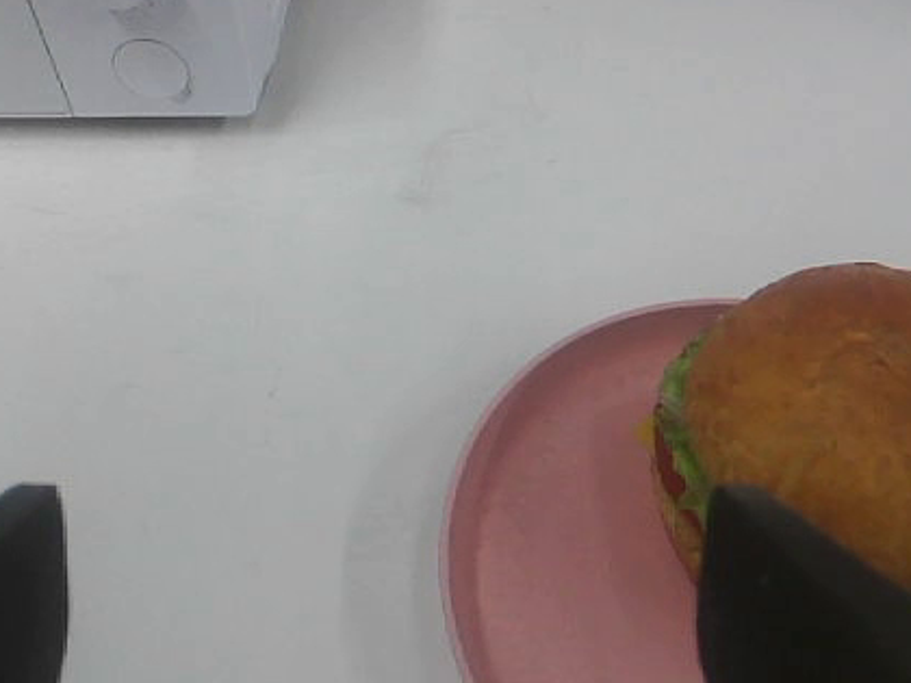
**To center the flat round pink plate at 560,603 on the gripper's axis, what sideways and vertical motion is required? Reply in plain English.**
Shift 0.062 meters right and 0.159 meters down.

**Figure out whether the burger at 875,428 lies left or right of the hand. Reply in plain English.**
Right.

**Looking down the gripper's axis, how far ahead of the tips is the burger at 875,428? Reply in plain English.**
0.151 meters forward.

